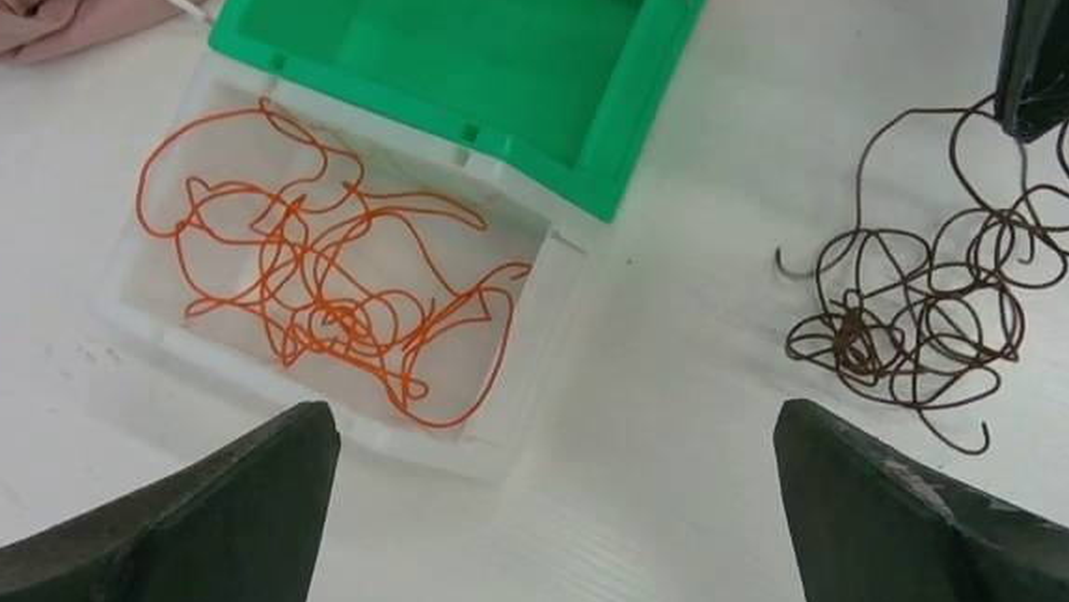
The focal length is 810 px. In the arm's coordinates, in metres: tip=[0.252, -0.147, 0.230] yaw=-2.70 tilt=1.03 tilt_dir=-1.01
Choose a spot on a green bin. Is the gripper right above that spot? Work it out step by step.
Green bin: at (470, 15)
Where the gripper would land: (652, 421)
Error right in the picture: about -0.085 m
Error up in the picture: about 0.201 m
Picture right, in the arm's axes = (cos(yaw), sin(yaw)) = (cos(-2.70), sin(-2.70)) = (-0.904, -0.427)
Picture up, in the arm's axes = (-sin(yaw), cos(yaw)) = (0.427, -0.904)
Move = error right * picture right + error up * picture up = -0.085 * (-0.904, -0.427) + 0.201 * (0.427, -0.904) = (0.163, -0.145) m
Goal = tip + move = (0.252, -0.147) + (0.163, -0.145) = (0.415, -0.292) m
Length of the move = sqrt(0.163^2 + (-0.145)^2) = 0.218 m
Lined up (within 0.02 m)? 0.218 >= 0.02, so no
